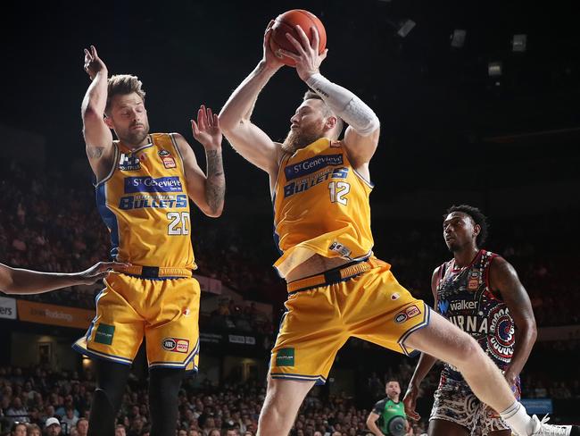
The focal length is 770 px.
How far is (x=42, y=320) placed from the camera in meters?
16.2

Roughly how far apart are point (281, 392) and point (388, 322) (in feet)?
2.23

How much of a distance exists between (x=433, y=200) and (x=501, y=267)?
24.2 m

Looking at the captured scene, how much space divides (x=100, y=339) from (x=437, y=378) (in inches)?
781

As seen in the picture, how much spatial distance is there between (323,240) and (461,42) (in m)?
15.2

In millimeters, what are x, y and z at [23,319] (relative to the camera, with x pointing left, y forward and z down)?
(5408, 15711, 2056)

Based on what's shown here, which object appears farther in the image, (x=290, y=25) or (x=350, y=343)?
(x=350, y=343)

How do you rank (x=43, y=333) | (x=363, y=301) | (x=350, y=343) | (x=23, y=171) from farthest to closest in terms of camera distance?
(x=350, y=343)
(x=23, y=171)
(x=43, y=333)
(x=363, y=301)

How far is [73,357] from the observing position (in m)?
22.2

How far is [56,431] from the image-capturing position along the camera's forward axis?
10992 mm

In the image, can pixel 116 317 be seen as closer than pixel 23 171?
Yes

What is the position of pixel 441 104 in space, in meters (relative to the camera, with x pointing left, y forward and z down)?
(-4.21, 21.55, -3.17)

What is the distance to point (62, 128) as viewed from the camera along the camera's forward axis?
68.5 ft

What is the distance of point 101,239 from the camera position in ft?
63.4

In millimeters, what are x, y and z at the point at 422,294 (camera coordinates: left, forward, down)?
(-4442, 25938, 2557)

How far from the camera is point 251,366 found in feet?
84.6

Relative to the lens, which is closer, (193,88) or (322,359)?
(322,359)

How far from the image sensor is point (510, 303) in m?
5.13

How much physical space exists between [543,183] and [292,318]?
25160 millimetres

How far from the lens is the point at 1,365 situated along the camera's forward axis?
54.9 ft

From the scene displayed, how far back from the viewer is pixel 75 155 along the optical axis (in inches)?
878

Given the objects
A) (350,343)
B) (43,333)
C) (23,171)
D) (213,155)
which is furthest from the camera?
(350,343)

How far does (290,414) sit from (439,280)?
2015 mm
